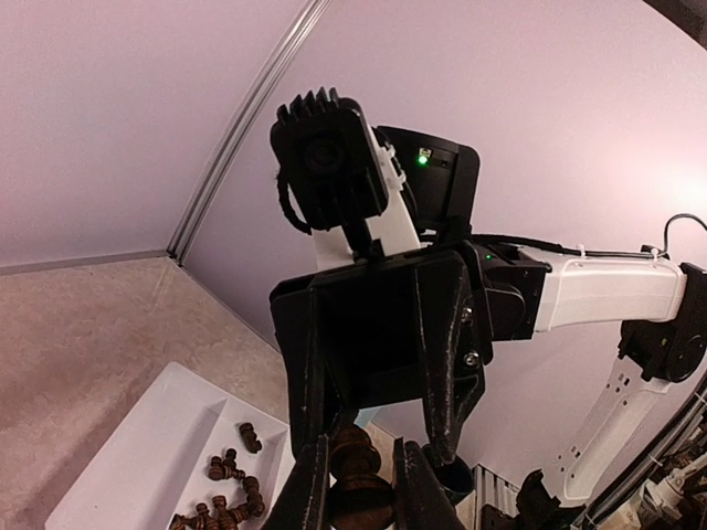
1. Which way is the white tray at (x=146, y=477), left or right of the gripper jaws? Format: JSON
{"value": "left"}
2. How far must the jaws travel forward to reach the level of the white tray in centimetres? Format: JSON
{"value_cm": 11.3}
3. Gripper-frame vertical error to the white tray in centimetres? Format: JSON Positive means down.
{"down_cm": 21.8}
